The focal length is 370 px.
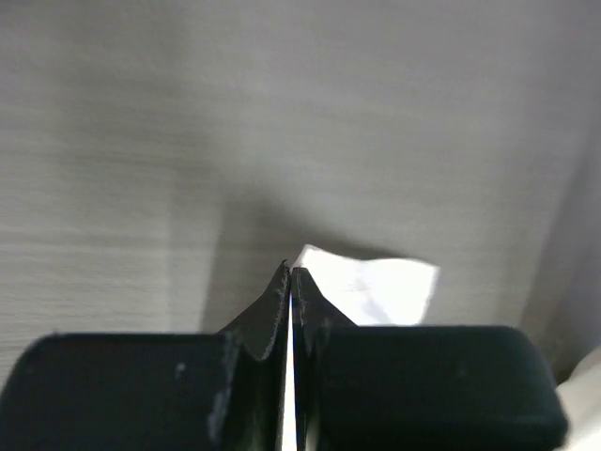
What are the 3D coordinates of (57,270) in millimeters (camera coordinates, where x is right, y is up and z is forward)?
(-143, -25, 214)

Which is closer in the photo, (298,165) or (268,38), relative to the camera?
(268,38)

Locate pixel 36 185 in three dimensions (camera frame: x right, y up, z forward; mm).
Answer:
(-146, 23, 201)

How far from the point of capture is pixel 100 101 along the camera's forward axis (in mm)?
201

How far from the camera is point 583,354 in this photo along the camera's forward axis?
0.406 m

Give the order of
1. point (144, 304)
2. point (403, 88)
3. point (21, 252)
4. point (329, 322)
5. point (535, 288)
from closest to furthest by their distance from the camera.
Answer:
1. point (329, 322)
2. point (21, 252)
3. point (144, 304)
4. point (403, 88)
5. point (535, 288)

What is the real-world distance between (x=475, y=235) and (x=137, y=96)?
0.905ft

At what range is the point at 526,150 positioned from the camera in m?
0.309

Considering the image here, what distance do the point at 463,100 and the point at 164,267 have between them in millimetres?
246

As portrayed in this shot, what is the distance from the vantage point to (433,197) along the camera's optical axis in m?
0.289

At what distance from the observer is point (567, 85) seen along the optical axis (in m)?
0.306

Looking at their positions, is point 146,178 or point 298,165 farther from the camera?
point 298,165

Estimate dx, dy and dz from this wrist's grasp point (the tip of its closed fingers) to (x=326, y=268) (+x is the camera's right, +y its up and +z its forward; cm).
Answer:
(2.2, -1.1, 12.0)

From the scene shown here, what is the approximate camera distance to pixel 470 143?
0.288 metres

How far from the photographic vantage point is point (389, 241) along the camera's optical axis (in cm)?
28.6

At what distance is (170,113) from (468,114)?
0.216 metres

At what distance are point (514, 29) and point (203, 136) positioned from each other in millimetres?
246

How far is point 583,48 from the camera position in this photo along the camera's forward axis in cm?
30.2

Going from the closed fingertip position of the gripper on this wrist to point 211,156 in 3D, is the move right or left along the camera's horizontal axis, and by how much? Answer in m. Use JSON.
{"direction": "left", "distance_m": 0.052}

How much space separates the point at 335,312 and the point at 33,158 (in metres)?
0.194

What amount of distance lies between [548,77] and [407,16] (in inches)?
5.59

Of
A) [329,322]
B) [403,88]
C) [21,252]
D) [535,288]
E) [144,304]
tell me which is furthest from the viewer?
[535,288]

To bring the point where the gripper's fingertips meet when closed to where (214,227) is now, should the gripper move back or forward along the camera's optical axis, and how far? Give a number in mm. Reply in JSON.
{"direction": "forward", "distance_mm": 90}

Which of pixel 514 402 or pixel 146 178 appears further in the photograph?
pixel 146 178

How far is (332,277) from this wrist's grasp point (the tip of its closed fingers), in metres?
0.127

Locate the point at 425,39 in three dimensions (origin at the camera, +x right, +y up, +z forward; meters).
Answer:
(0.087, 0.131, 0.255)

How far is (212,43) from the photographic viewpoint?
0.213m
